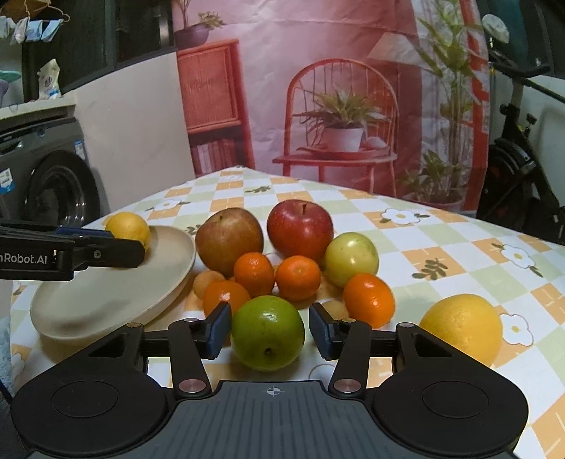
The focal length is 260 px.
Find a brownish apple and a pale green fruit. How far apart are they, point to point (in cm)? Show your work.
Brownish apple: at (229, 240), depth ≈ 23.5 cm
Pale green fruit: at (351, 258), depth ≈ 21.1 cm
Gap across the image ≈ 10.6 cm
Depth gap = 23.5 − 21.1 = 2.4 cm
Distance = √(gap across the image² + depth gap²) = √(10.6² + 2.4²) = 10.9 cm
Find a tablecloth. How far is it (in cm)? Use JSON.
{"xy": [441, 240], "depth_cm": 28.7}
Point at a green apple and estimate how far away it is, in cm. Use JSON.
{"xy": [267, 333], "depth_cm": 13.2}
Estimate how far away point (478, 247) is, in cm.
26.3
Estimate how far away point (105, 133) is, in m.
1.074
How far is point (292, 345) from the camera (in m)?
0.136
